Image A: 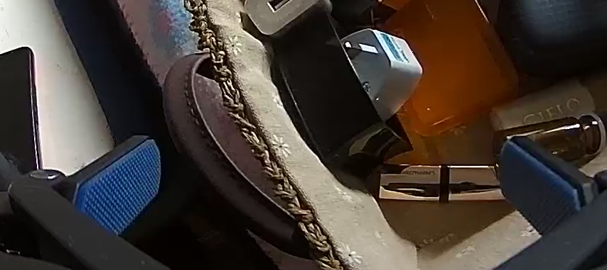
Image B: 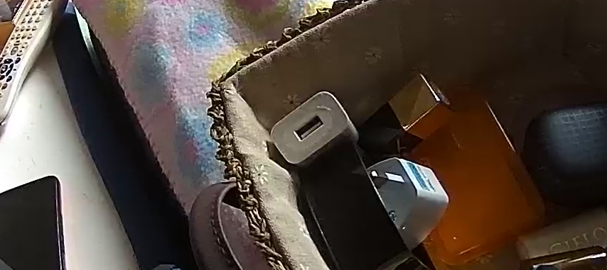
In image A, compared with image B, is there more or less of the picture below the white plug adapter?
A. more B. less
A.
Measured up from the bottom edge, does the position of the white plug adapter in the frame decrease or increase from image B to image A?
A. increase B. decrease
A.
